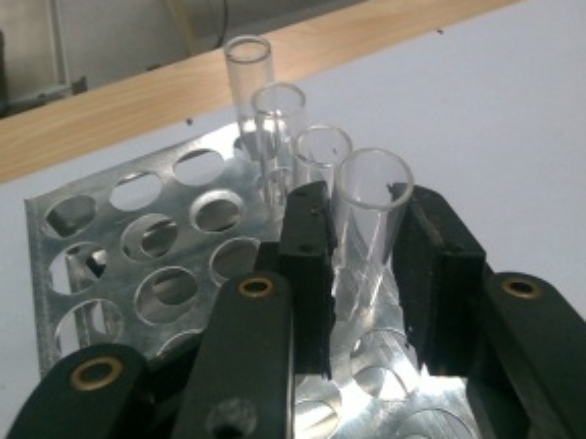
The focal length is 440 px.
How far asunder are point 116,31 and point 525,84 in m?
1.779

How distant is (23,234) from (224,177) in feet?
0.516

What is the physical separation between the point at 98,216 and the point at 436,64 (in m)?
0.251

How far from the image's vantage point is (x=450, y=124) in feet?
0.880

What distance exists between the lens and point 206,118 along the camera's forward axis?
296 millimetres

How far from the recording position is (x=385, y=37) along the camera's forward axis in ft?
1.205

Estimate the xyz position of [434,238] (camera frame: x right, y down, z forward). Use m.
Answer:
(0.026, 0.004, 0.080)

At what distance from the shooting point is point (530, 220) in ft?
0.726

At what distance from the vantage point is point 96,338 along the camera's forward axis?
0.422 ft

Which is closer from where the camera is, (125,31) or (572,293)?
(572,293)

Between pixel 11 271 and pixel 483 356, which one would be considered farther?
pixel 11 271

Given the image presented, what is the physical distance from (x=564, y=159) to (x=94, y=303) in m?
0.247

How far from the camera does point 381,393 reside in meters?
0.094

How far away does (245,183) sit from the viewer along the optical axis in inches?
6.22

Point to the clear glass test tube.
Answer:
[371, 222]

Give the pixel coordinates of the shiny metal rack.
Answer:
[137, 275]

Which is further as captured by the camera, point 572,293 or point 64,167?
point 64,167

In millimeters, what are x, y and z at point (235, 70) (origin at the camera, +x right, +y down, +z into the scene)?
(-18, -48, 141)

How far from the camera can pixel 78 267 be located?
14.4cm
